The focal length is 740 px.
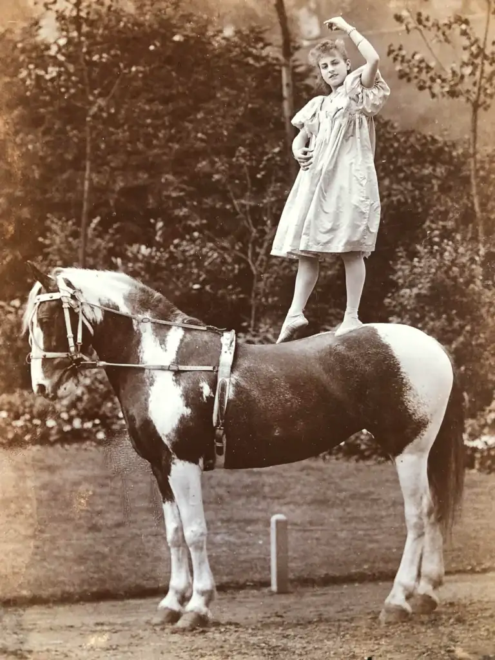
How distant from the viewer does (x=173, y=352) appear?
3.33m

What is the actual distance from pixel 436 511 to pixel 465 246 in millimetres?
1338

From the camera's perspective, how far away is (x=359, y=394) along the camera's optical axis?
3.31m

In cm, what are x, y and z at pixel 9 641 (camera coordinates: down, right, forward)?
(143, -109, 340)

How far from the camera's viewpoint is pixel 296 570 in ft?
11.5

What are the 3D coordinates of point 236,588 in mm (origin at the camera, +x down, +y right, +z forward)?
(1194, -49, 3424)

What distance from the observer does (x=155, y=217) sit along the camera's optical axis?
3.70 meters

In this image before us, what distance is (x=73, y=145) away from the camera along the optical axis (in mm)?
3684

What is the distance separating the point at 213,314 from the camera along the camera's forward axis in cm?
366

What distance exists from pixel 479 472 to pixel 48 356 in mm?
2182

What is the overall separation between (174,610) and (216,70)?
260cm

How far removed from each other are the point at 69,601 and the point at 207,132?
236 centimetres

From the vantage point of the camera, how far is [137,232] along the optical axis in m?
3.69

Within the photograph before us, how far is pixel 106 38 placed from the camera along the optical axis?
3699 mm

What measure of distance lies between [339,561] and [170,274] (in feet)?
5.30

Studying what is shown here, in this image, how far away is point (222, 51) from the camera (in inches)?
146

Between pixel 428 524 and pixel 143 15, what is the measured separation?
2.83 meters

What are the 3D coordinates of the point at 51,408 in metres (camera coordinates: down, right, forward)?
(0.39, -0.96, 3.62)
